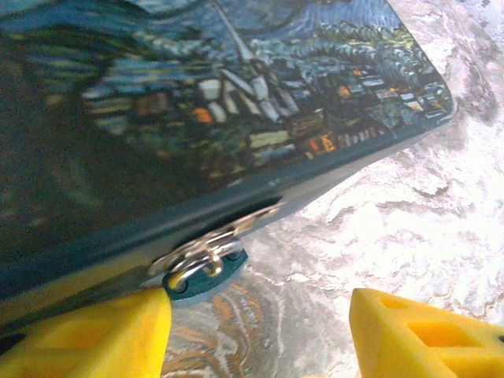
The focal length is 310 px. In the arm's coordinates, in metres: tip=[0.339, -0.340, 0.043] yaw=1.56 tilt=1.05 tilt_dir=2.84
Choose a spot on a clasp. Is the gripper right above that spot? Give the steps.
Clasp: pixel (216, 243)
Going straight down, the gripper lands at: (231, 316)
Error right in the image: about -0.021 m
Error up in the image: about 0.011 m
Image right, in the arm's axes = (cos(yaw), sin(yaw)) = (cos(1.56), sin(1.56)) = (0.011, 1.000)
Image up, in the arm's axes = (-sin(yaw), cos(yaw)) = (-1.000, 0.011)
Move = error right * image right + error up * image up = -0.021 * (0.011, 1.000) + 0.011 * (-1.000, 0.011) = (-0.011, -0.021) m
New position = tip + move = (0.339, -0.340) + (-0.011, -0.021) = (0.328, -0.361) m
Length of the move = sqrt((-0.011)^2 + (-0.021)^2) = 0.024 m
Lined up (within 0.02 m)? 0.024 >= 0.02, so no
